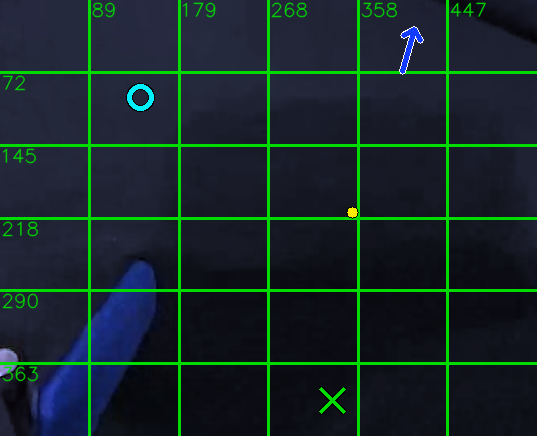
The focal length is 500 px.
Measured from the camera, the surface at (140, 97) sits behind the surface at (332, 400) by 2.2 centimetres.
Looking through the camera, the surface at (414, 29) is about 13.8 centimetres away.
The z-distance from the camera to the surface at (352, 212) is 12.2 centimetres.
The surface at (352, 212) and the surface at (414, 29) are 6.2 centimetres apart.
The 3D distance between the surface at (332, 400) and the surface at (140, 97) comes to 9.2 centimetres.
